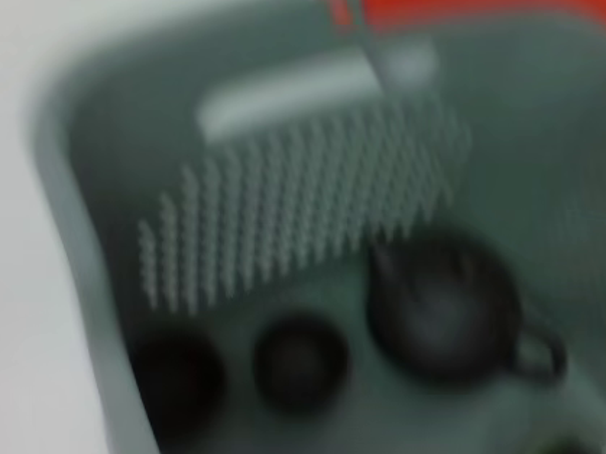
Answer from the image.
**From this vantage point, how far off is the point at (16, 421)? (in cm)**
Maybe 42.0 centimetres.

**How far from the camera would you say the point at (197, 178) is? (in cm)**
The depth is 35.9 centimetres.

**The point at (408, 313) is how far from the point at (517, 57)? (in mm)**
That's roughly 135 millimetres.

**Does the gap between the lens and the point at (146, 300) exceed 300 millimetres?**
yes

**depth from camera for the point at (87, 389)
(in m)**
The point at (87, 389) sits about 0.433 metres away.

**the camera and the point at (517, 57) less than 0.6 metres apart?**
yes

